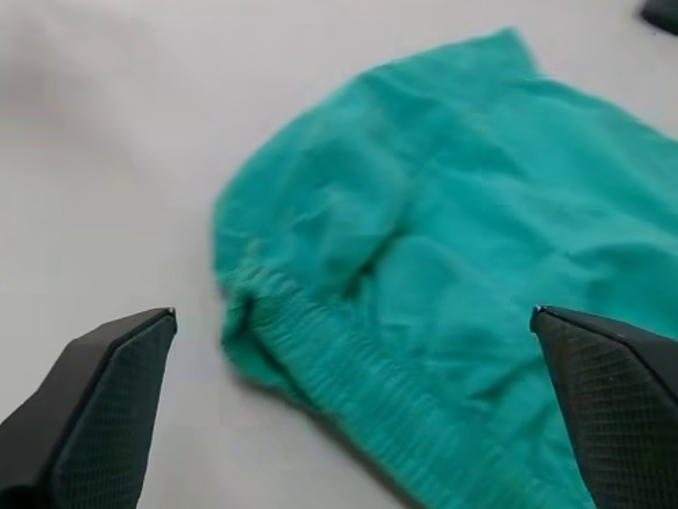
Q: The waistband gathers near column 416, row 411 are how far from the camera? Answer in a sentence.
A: I'd estimate 150 mm.
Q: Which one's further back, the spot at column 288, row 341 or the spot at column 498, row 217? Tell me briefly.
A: The spot at column 498, row 217, I'd say.
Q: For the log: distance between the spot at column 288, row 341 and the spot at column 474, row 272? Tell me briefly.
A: About 72 mm apart.
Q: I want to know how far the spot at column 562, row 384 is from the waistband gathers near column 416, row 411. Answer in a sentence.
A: The distance is about 62 mm.
